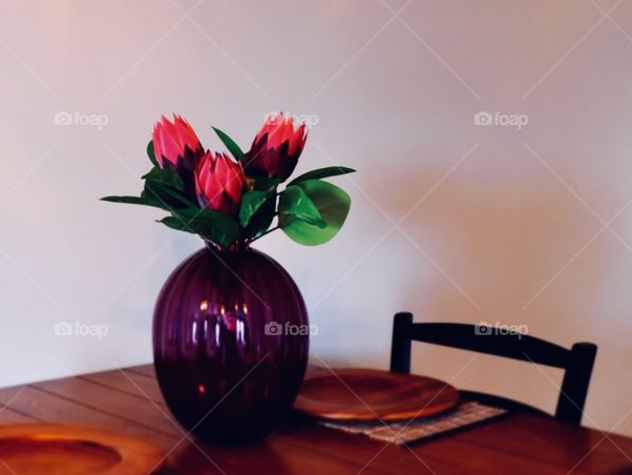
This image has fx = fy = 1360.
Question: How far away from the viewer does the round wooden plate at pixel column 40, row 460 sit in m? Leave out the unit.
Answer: 1.79

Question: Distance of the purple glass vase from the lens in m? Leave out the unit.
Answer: 1.85

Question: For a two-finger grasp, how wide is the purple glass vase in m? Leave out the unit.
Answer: 0.21

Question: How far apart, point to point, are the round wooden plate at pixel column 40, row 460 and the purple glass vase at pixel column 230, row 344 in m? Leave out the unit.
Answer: 0.30

